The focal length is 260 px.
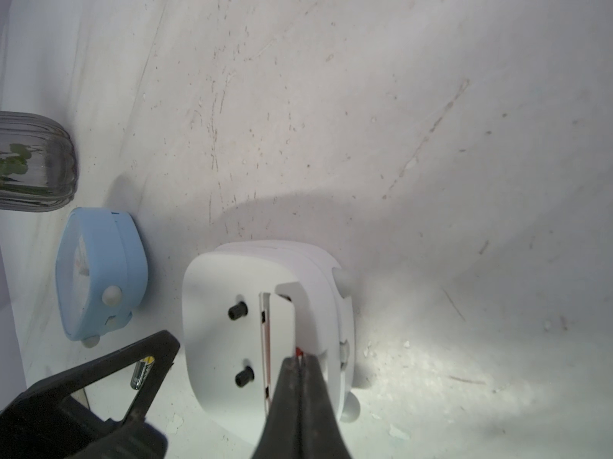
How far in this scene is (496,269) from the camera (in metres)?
0.106

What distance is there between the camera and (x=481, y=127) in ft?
0.340

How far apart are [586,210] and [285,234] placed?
0.412ft

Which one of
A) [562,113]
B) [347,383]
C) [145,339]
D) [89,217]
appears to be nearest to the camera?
[562,113]

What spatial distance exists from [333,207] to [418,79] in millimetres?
66

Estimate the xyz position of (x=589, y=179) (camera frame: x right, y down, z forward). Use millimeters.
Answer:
(97, -16, 91)

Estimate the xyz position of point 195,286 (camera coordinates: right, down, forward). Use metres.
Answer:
(-0.059, 0.028, 0.136)

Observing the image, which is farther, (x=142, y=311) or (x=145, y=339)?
(x=142, y=311)

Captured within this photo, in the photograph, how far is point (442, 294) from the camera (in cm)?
11.6

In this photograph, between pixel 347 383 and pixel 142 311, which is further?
pixel 142 311

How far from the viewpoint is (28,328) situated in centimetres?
43.7

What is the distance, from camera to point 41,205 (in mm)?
275

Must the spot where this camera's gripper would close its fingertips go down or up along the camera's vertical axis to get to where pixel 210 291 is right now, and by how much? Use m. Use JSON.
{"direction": "up", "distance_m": 0.019}

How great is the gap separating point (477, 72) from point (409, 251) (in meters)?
0.072

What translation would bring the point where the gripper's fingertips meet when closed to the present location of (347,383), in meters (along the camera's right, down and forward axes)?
(0.022, 0.020, 0.030)

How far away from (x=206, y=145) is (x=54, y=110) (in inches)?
11.13

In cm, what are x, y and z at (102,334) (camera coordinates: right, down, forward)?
(-17.3, 8.3, 21.4)

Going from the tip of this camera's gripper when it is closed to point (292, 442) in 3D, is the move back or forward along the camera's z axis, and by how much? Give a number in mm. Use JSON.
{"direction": "back", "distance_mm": 36}

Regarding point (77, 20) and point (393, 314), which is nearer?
point (393, 314)

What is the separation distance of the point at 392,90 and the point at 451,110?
26 mm

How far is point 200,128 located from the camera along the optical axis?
0.180 metres

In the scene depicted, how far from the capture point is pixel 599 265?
0.092m

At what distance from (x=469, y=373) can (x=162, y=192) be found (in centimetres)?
22.9

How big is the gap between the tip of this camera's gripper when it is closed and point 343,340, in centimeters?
2.8

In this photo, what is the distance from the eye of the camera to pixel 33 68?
1.070ft

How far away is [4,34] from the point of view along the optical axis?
37.5cm

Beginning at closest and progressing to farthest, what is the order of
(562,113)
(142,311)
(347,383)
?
1. (562,113)
2. (347,383)
3. (142,311)
